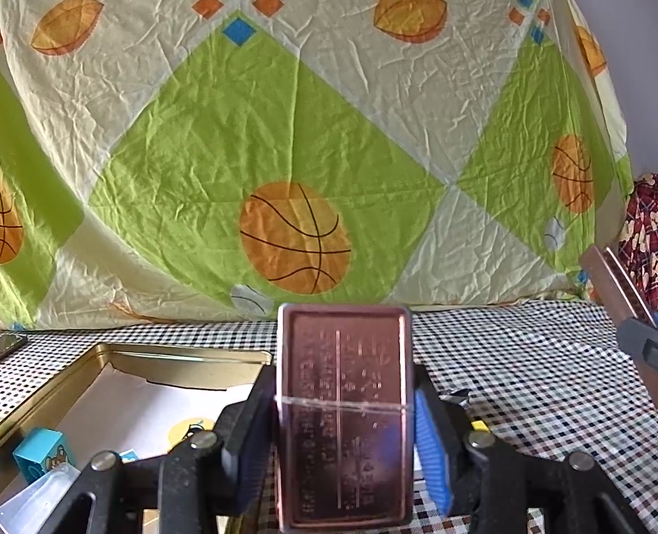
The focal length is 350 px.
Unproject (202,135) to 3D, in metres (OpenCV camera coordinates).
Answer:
(-0.169, -0.176, 0.417)

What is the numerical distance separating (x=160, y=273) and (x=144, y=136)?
0.20 meters

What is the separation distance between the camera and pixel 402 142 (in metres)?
0.48

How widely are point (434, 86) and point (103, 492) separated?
22.56 inches

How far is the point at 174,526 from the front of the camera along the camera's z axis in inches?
1.85

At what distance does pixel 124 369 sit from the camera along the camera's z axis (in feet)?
1.01

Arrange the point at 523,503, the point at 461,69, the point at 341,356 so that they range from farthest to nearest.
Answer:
the point at 461,69 → the point at 341,356 → the point at 523,503

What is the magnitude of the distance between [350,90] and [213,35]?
21.5cm

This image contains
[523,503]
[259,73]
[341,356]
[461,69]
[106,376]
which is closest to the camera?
[523,503]

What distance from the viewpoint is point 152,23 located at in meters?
0.36

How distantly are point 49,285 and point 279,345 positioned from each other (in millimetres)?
530

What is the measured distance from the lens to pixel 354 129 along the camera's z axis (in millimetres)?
459

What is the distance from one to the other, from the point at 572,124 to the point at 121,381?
0.84m

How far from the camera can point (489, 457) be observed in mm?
65

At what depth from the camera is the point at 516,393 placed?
302 mm

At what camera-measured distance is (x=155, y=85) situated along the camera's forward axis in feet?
1.27

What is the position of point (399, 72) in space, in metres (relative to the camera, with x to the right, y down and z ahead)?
(0.103, -0.294, 0.456)

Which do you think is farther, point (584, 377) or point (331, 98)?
point (331, 98)

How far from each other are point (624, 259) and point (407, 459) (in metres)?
0.86

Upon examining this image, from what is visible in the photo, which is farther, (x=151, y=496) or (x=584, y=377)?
(x=584, y=377)

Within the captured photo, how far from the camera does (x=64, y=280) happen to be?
1.389 ft

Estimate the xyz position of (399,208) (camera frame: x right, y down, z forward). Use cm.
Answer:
(10.2, -8.6, 49.3)

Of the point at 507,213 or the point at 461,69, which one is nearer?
the point at 461,69
